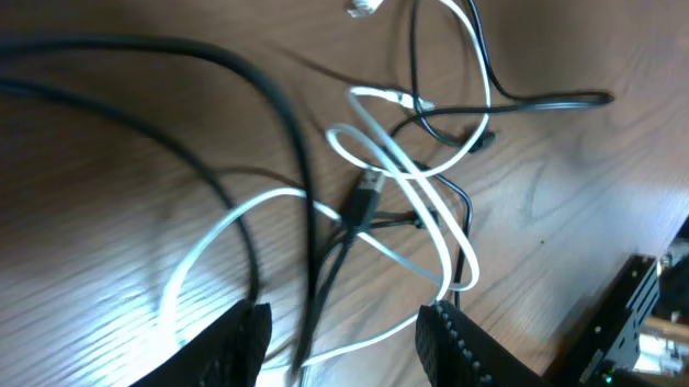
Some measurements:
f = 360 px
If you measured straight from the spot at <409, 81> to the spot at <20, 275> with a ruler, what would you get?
20 centimeters

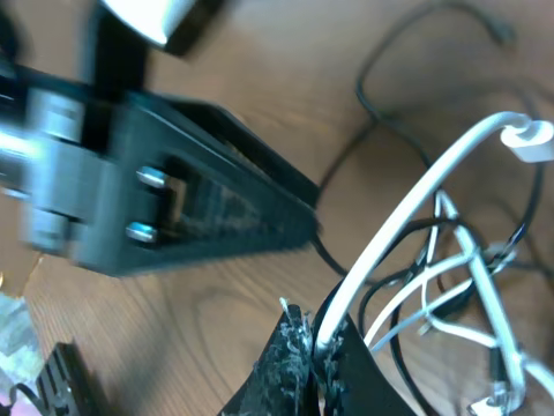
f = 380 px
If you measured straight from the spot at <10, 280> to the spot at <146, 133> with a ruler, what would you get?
89 centimeters

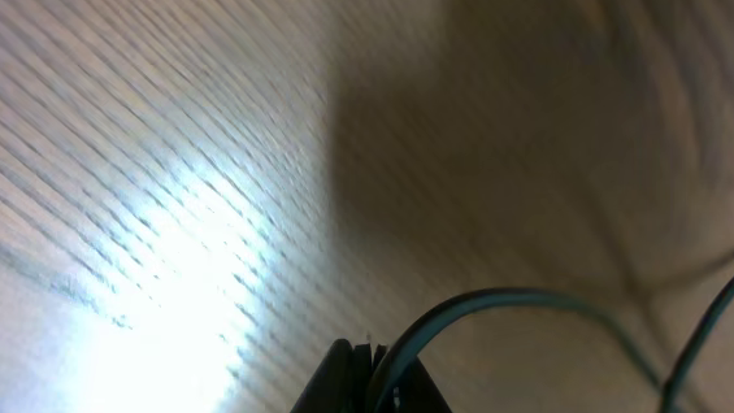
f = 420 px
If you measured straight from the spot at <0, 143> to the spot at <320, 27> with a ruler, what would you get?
11 centimeters

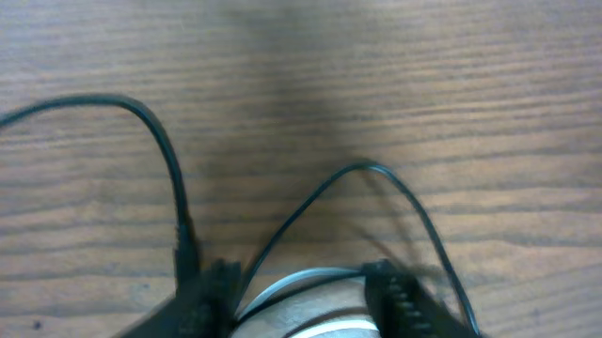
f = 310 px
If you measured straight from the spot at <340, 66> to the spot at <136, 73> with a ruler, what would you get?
11 centimeters

